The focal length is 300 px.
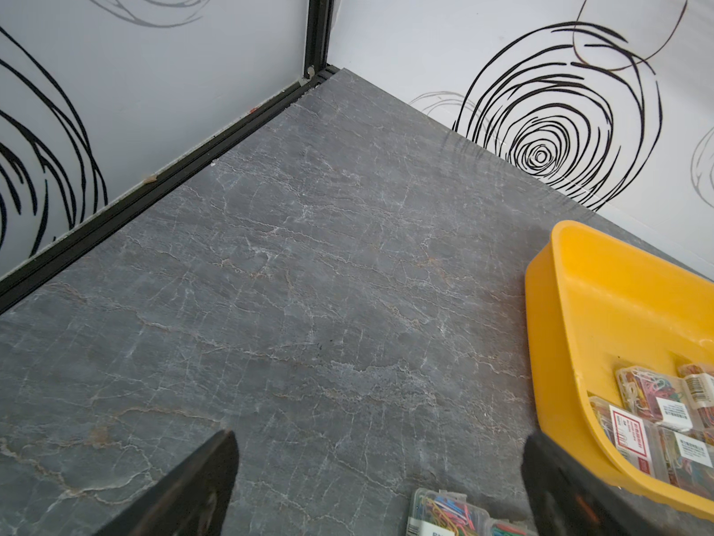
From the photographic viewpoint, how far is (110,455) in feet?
0.640

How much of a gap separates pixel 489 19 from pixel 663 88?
0.873ft

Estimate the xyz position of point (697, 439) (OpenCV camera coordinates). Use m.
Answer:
(0.343, 0.161, 0.271)

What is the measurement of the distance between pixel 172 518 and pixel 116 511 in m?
0.169

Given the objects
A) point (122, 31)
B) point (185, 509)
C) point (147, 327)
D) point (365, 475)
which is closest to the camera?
point (185, 509)

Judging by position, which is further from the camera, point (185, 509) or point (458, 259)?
point (458, 259)

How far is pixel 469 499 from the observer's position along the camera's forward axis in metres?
0.221

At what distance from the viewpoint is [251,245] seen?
0.297 meters

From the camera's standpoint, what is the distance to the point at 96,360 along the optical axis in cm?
22.0

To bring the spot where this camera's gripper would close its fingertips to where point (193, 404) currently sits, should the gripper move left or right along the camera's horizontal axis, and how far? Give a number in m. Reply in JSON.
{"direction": "left", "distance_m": 0.121}

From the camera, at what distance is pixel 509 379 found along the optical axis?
0.283 m

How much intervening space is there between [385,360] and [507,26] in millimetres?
490

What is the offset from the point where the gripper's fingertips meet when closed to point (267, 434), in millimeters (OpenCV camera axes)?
(-70, 59, 123)

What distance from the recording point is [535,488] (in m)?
0.081

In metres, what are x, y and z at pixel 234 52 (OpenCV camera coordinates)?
(-0.153, -0.256, 0.398)

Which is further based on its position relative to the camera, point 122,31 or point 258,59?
point 258,59

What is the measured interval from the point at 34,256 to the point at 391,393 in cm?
34.4

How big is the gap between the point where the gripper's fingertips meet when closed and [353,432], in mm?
150

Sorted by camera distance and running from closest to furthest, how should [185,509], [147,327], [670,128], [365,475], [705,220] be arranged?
[185,509]
[365,475]
[147,327]
[670,128]
[705,220]

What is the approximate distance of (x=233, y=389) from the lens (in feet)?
0.747

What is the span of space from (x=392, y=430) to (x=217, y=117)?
0.418m

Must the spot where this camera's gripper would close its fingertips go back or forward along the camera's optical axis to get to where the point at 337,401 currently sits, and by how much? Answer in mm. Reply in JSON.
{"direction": "forward", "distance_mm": 144}

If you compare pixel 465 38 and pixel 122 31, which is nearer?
pixel 122 31

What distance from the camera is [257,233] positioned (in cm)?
30.5

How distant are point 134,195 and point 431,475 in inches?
15.52

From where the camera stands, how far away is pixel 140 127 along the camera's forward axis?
33.4 cm

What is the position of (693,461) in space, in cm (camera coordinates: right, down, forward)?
(31.3, 16.7, 24.9)
